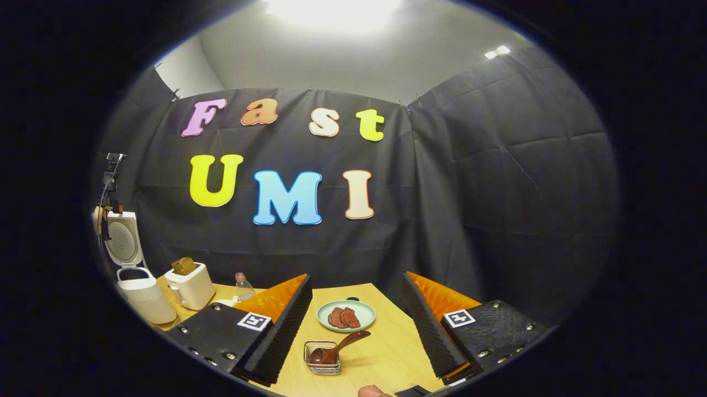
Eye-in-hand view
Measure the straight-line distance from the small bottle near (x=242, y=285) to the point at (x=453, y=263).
85.8 centimeters.
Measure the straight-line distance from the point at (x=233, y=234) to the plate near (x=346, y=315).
69.5 centimeters.
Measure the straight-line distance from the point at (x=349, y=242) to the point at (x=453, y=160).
75.4 centimeters.
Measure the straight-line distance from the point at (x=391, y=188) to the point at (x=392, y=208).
13.3 centimeters.
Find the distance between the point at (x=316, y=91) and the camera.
102.6 centimeters.
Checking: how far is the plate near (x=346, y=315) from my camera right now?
47.1 centimeters.
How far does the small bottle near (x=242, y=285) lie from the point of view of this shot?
38.9 centimeters.
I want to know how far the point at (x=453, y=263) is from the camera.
70.0 centimeters.
